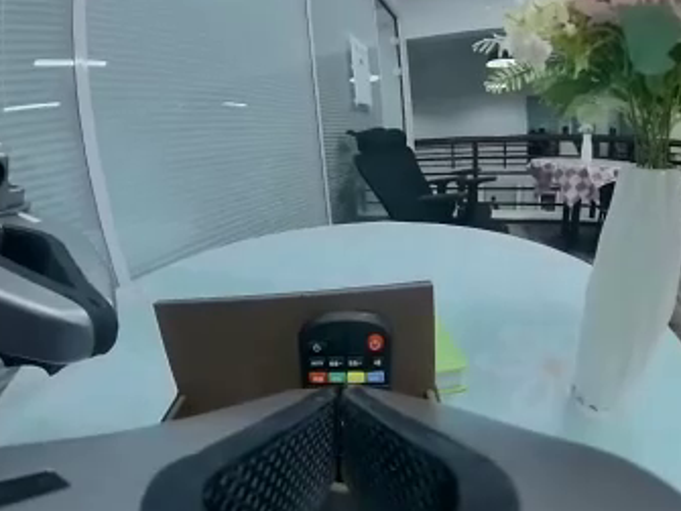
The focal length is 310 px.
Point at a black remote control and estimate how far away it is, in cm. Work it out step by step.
Location: (344, 349)
Endpoints: (299, 350), (391, 350)
Span in the image = 391 − 299 = 92 px
Physical span ≈ 4.4 cm
Depth = focal length × physical span ÷ span in the image = 310 × 4.4 ÷ 92 = 14.8 cm
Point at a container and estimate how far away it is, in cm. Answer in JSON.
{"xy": [295, 349], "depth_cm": 15.8}
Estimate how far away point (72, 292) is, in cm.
9.9
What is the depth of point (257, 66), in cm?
106.6
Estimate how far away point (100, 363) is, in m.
0.35
